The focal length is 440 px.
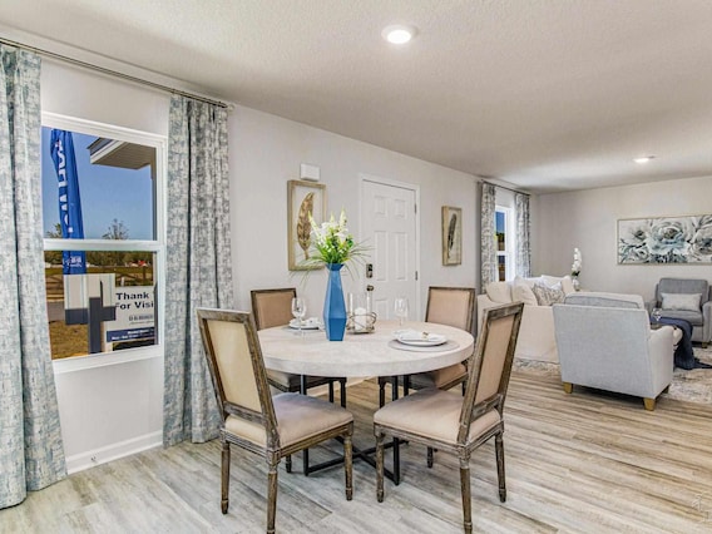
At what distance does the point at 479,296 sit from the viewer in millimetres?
5821

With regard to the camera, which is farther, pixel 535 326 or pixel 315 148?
pixel 535 326

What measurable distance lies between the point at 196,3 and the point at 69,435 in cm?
243

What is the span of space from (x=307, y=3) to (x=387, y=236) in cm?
289

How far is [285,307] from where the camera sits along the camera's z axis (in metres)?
3.37

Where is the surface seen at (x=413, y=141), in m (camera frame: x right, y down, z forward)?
(0.57, -1.25, 4.38)

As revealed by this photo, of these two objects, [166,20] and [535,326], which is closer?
[166,20]

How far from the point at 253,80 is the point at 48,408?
226 cm

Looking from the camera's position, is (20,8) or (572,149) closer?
(20,8)

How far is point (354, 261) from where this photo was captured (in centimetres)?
436

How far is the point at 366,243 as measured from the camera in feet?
14.6

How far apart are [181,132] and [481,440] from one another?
2552mm

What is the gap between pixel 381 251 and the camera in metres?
4.63

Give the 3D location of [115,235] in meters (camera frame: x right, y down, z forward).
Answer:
(-1.52, -0.20, 2.81)

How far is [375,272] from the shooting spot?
4568 mm

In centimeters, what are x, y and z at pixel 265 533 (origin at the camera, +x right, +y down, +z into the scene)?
(-40, 119, 197)

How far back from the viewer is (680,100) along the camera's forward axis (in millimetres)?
3261

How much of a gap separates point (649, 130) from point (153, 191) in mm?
4252

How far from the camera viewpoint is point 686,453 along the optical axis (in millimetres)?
2685

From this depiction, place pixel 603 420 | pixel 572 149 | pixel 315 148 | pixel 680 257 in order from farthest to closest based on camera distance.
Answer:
pixel 680 257 → pixel 572 149 → pixel 315 148 → pixel 603 420

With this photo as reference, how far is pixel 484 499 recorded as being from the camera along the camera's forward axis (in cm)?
221

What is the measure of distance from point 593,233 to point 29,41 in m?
7.53

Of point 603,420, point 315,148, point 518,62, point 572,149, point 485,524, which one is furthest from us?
point 572,149
